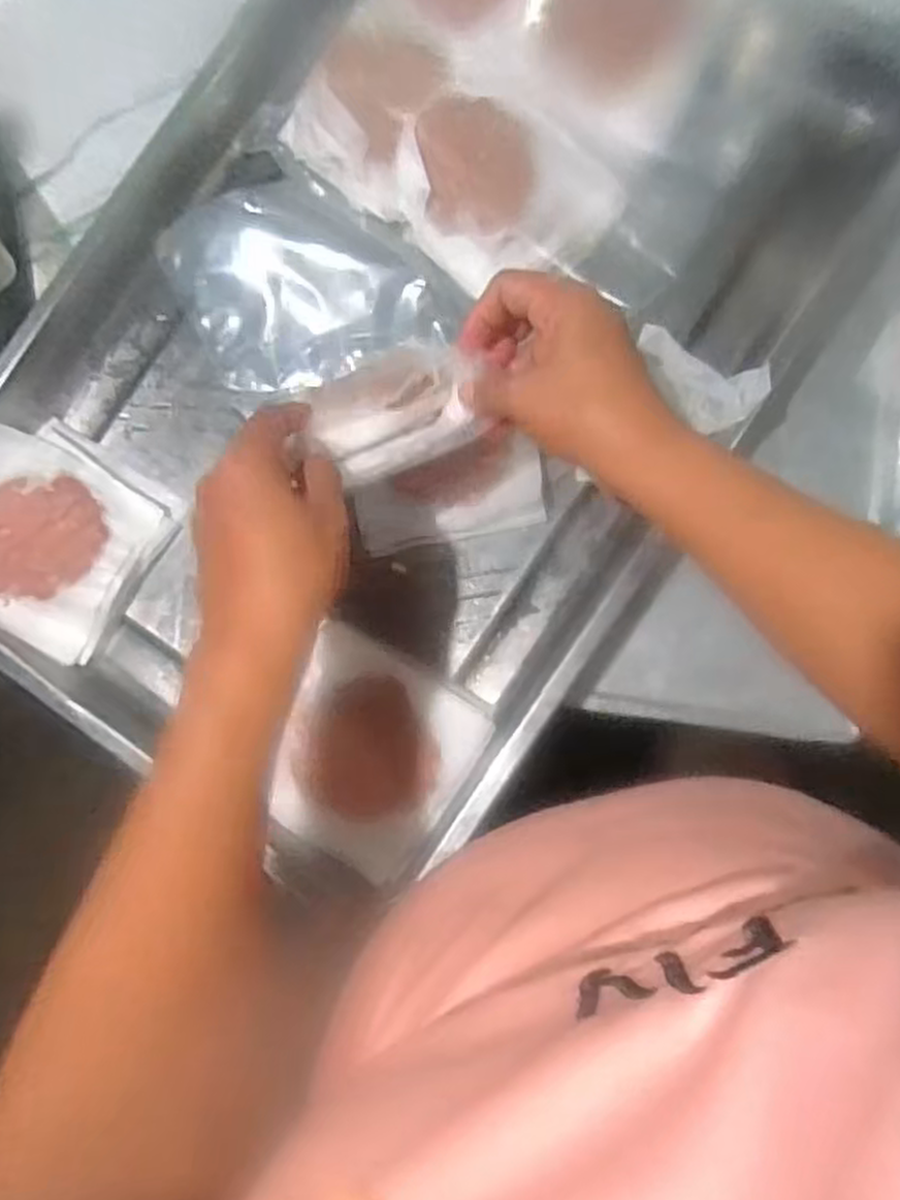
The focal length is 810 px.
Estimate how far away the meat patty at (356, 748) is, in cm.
47.1
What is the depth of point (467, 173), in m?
0.475
